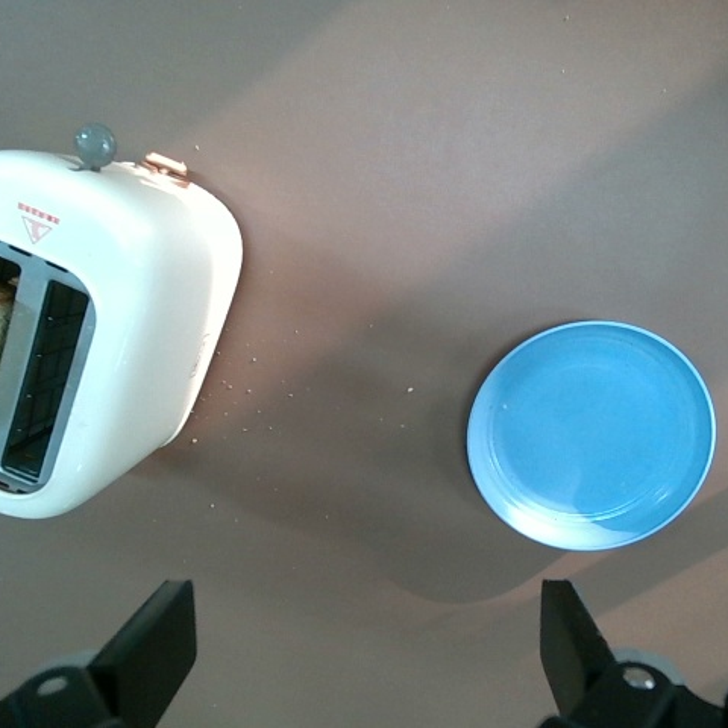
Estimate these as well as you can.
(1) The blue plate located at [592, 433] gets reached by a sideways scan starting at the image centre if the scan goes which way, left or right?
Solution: Right.
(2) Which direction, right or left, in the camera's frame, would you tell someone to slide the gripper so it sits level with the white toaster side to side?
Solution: Left.
